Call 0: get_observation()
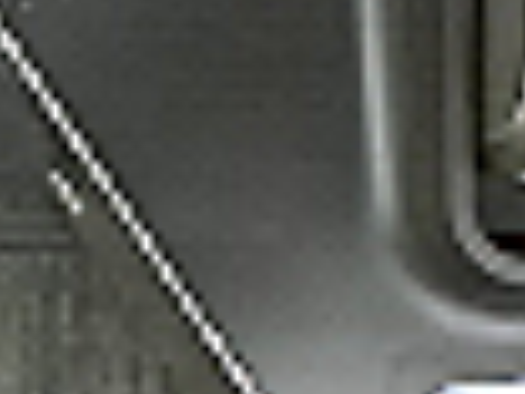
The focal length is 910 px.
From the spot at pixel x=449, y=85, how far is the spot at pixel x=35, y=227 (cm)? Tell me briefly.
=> Best guess: 40.6 centimetres.
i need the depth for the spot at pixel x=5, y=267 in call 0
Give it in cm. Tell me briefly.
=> About 69.1 centimetres.
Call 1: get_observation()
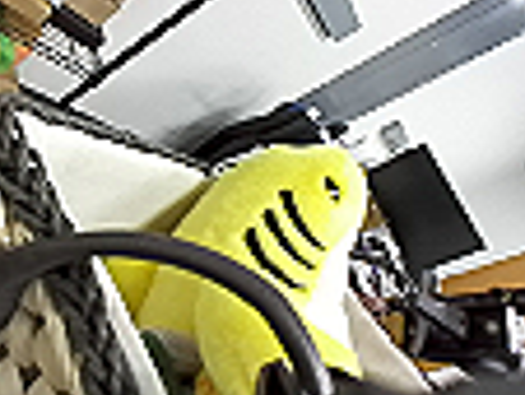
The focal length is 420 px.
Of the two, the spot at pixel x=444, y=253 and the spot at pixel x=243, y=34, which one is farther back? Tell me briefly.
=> Probably the spot at pixel x=444, y=253.
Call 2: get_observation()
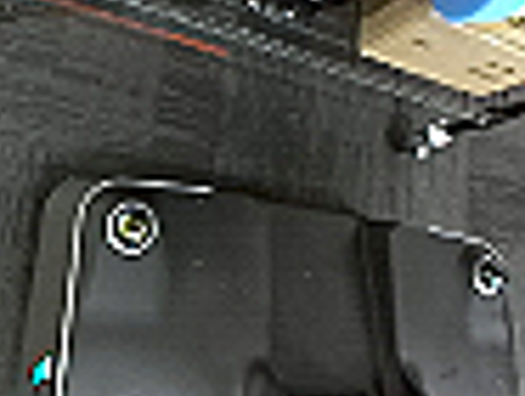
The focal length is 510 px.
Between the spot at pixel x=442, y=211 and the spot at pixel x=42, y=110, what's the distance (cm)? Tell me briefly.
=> Around 85.6 centimetres.
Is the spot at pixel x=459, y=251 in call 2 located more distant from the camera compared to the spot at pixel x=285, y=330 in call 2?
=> Yes
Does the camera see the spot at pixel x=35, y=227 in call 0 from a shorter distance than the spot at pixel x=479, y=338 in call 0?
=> No
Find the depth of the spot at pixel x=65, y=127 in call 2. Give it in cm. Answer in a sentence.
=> It's 76.7 centimetres away.
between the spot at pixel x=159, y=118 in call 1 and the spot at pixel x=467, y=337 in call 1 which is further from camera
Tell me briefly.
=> Farther: the spot at pixel x=159, y=118 in call 1
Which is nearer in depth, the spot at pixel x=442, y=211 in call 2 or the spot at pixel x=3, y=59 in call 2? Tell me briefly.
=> the spot at pixel x=3, y=59 in call 2
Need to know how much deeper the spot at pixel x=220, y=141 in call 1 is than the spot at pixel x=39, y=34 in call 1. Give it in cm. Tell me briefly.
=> Around 93.3 centimetres deeper.
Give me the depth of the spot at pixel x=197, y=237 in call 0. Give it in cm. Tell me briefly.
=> Maybe 38.7 centimetres.
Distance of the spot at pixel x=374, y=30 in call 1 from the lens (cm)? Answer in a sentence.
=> It's roughly 181.2 centimetres from the lens.
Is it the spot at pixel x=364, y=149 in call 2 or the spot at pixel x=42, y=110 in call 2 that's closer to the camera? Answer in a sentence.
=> The spot at pixel x=42, y=110 in call 2 is closer to the camera.
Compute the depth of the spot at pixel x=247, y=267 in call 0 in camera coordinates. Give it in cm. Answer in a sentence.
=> I'd say 39.1 centimetres.
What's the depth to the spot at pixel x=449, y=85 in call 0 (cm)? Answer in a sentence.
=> I'd estimate 38.1 centimetres.
